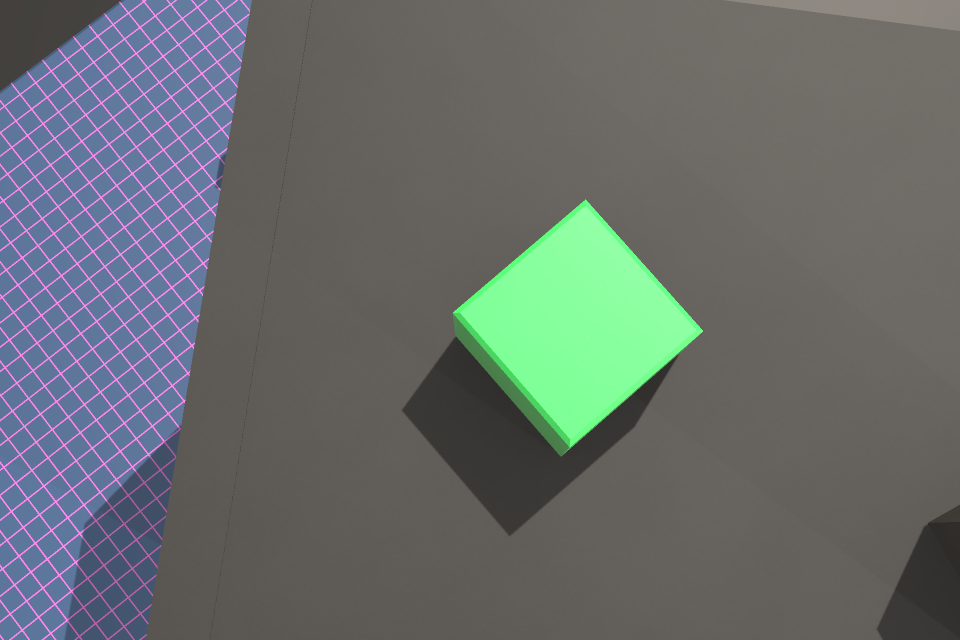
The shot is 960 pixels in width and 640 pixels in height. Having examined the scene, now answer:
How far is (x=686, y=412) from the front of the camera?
1.140ft

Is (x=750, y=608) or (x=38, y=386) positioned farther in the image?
(x=38, y=386)

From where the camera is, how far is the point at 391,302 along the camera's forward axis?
351 mm

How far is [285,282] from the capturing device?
35.2 cm

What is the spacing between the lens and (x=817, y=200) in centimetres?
35.5

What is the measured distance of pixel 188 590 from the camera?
34.1 cm

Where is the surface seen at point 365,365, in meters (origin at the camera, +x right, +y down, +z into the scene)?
(-0.027, 0.011, 0.349)

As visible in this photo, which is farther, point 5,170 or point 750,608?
point 5,170

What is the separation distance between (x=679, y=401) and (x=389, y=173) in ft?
0.29

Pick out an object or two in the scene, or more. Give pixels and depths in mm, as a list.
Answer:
- cube (573,327): 313 mm

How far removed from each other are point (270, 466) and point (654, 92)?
0.13m

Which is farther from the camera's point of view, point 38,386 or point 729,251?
point 38,386

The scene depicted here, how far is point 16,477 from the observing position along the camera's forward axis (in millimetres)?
694

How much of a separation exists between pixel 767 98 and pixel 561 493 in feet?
0.35

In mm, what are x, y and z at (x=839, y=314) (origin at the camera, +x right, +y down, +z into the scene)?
(85, -1, 351)

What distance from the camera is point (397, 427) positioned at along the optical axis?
1.139 ft

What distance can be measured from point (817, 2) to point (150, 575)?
0.41 m

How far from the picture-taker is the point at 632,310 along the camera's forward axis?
31.3cm
